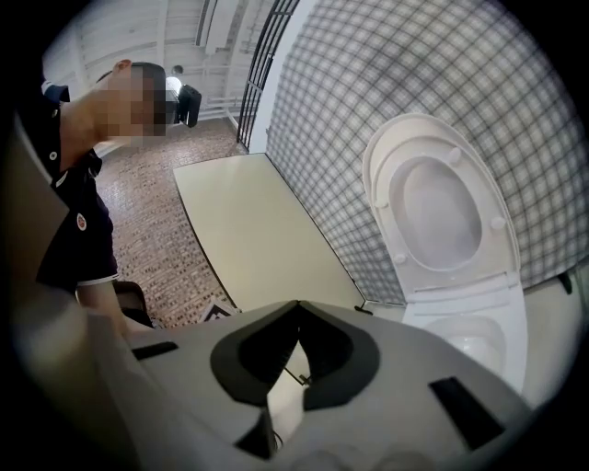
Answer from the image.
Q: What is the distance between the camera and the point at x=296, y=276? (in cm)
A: The camera is 96.3 cm from the point at x=296, y=276.
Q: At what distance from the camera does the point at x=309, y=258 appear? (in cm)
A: About 105.4 cm from the camera.
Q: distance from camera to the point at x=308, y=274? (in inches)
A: Somewhere near 39.5 in.
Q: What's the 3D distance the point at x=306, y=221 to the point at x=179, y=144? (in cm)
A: Looks like 396.6 cm.
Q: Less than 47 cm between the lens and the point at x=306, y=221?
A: no
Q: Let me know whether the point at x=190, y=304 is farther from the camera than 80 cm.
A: yes
